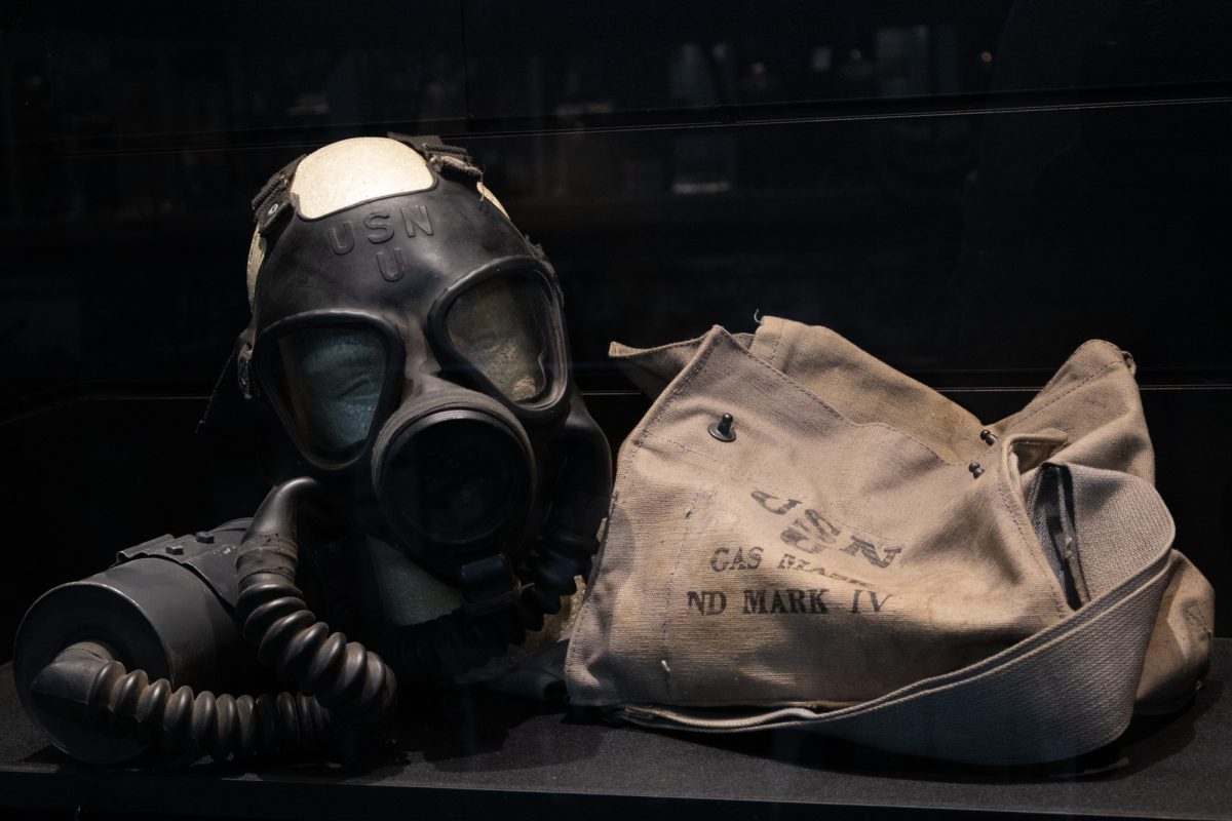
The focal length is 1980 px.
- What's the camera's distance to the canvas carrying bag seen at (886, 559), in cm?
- It's roughly 112.8 cm from the lens.
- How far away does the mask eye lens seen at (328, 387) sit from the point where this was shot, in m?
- Approximately 1.097 m.
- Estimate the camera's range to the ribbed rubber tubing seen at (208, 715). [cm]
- Close to 104.5 cm.
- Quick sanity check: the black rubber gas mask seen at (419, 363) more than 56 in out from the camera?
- No.
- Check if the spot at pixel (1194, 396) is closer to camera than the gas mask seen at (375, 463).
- No.
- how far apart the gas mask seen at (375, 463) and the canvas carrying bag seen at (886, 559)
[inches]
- Estimated: 11.7 in.
